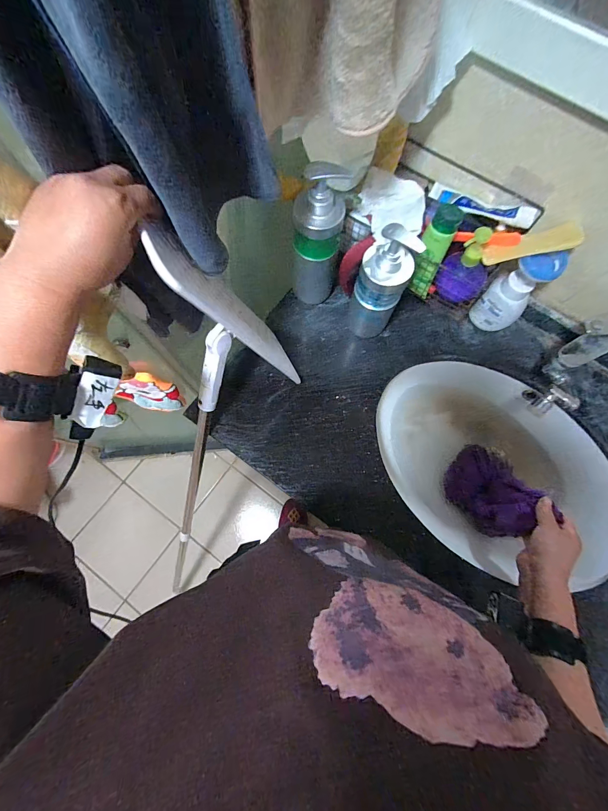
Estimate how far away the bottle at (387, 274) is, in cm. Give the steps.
Opposite edges: (406, 228), (353, 334)
True size: about 19.3 cm
Size in pixels = sqrt((406 - 353)^2 + (334 - 228)^2) = 119 px
Focal length: about 330 px
Depth = focal length * true size / size in pixels = 330 * 19.3 / 119 = 53.5 cm
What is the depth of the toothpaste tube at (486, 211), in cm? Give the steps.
Opposite edges: (428, 193), (538, 219)
True size: about 18.0 cm
Size in pixels = sqrt((538 - 428)^2 + (219 - 193)^2) = 113 px
Depth = focal length * true size / size in pixels = 330 * 18.0 / 113 = 52.6 cm
